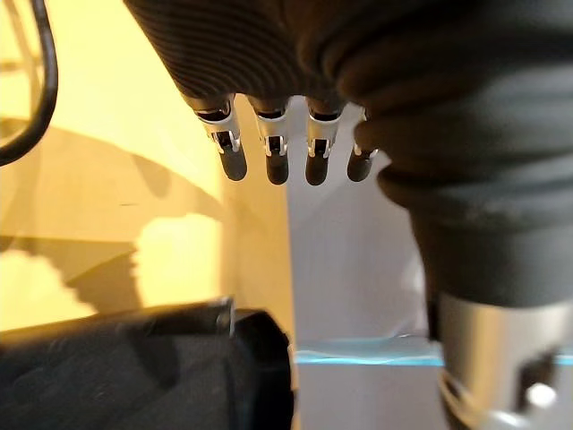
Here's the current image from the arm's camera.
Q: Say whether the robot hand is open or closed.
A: Open
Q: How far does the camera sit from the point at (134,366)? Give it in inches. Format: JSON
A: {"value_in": 4.6}
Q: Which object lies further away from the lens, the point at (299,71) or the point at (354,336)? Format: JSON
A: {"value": "point at (354,336)"}
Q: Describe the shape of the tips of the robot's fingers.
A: Rounded
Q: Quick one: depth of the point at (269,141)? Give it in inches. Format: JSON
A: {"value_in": 5.7}
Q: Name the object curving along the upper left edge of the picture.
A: A black cable
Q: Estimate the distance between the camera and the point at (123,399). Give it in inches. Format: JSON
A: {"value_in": 4.5}
